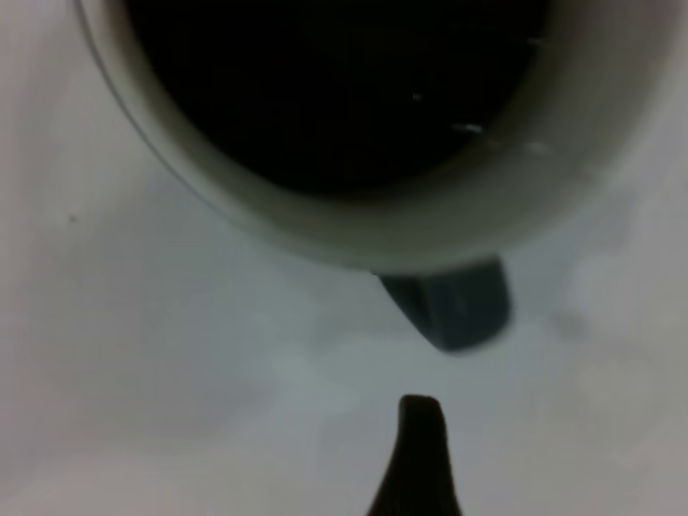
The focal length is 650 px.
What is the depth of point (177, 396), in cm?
21.2
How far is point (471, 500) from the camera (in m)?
0.265
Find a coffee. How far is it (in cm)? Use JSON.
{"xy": [330, 97], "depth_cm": 18.8}
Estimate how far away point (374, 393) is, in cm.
23.2
